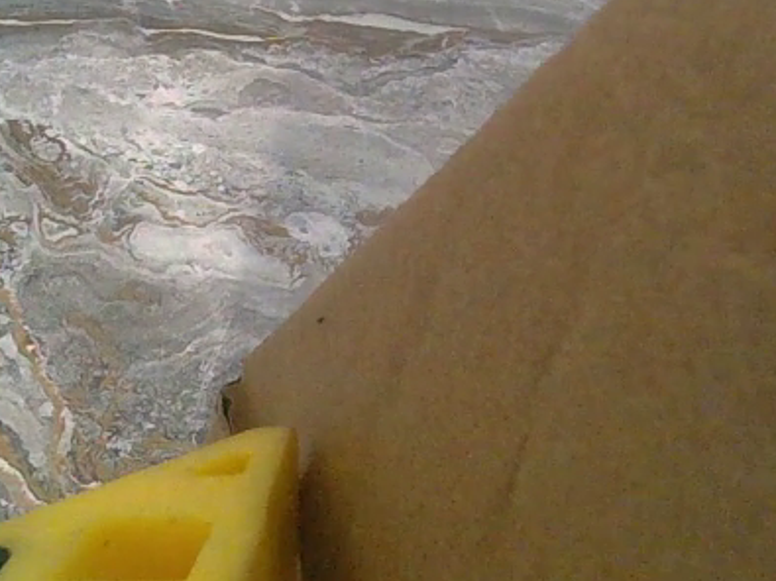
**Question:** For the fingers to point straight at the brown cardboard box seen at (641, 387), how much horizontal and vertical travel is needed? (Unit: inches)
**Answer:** 0.7 inches right, 1.4 inches up

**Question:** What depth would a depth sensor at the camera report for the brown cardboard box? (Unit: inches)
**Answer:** 2.1 inches

